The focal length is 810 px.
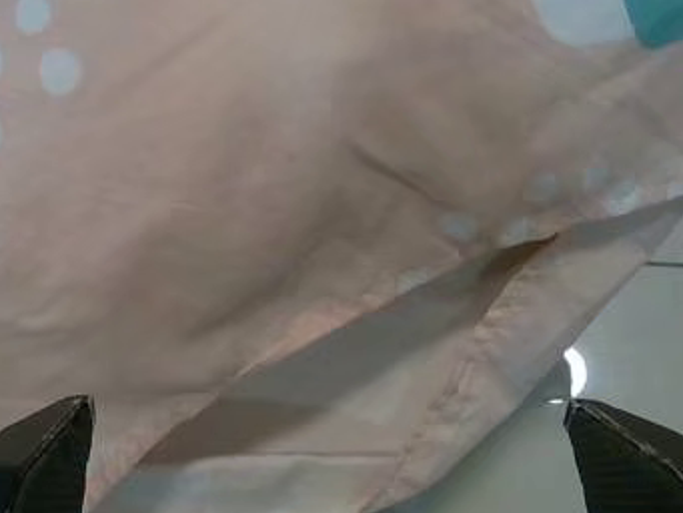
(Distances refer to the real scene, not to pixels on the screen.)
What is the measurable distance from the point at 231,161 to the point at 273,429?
15.7cm

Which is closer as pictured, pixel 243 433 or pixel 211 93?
pixel 211 93

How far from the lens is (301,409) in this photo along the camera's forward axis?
14.85 inches

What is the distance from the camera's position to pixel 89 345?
262 mm

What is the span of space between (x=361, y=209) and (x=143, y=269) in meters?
0.079

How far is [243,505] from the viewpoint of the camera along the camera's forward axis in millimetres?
377

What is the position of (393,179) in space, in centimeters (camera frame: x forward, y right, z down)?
(28.6, 1.7, -2.5)

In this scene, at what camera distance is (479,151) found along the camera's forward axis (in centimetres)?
29.1

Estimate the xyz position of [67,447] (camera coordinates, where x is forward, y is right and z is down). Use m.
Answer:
(0.099, -0.035, 0.024)

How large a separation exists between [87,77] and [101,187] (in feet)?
0.114

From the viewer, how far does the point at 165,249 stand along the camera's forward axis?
26.1cm

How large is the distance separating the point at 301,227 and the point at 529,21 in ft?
0.329

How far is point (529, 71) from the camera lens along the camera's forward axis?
285 millimetres

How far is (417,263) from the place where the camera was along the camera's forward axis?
0.314m

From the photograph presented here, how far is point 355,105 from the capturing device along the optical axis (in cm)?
27.0

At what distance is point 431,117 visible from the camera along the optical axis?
0.917 feet

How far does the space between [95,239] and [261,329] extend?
72 millimetres

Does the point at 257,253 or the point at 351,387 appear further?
the point at 351,387

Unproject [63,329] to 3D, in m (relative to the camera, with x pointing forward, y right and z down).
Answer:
(0.257, -0.090, 0.024)

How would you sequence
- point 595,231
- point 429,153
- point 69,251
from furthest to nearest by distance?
point 595,231 → point 429,153 → point 69,251

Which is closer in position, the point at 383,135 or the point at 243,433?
the point at 383,135

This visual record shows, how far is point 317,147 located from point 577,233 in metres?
0.134

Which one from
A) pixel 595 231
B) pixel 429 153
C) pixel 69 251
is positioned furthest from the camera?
pixel 595 231
